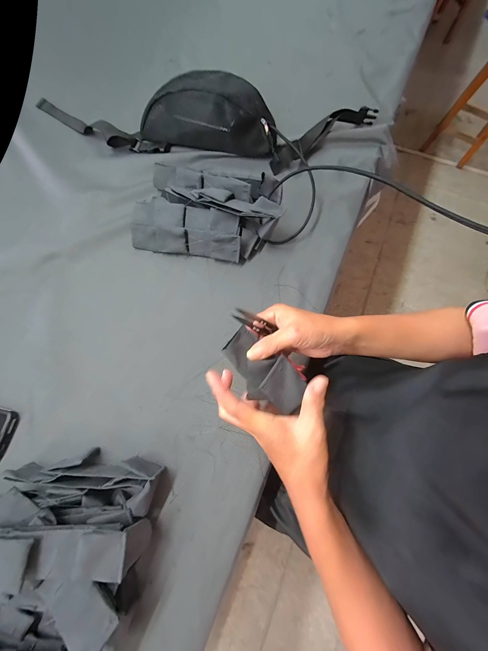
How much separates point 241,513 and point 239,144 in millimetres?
661

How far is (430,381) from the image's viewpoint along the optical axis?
0.212m

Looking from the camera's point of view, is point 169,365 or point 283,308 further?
point 169,365

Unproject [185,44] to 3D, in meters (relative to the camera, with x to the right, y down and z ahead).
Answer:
(-0.265, -1.264, 1.063)

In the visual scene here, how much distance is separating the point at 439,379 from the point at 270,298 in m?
0.268

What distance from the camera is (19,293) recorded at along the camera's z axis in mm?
431

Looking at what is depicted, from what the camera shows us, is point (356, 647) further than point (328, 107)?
No

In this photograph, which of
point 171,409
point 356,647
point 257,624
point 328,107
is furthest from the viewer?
point 257,624

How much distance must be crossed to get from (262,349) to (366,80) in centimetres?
78.9

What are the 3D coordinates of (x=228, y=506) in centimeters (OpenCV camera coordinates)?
(-2.1, 25.8, 33.7)

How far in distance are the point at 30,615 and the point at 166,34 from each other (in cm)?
180.0

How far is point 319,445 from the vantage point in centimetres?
20.9

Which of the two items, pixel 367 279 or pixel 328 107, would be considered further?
pixel 367 279

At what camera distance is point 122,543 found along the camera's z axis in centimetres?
26.1

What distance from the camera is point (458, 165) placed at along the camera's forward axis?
4.872 ft

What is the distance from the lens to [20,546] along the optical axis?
0.818 feet

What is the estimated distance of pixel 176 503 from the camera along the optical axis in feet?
1.094

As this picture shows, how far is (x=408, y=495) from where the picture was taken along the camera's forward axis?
7.51 inches

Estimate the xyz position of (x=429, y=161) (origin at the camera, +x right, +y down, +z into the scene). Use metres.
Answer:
(1.240, -1.094, 1.578)

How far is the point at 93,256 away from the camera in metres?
0.448

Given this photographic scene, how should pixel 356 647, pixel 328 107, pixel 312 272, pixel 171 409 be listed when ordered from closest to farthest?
pixel 356 647 < pixel 171 409 < pixel 312 272 < pixel 328 107

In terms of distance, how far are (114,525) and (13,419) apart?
0.772ft

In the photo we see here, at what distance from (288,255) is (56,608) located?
0.547 meters
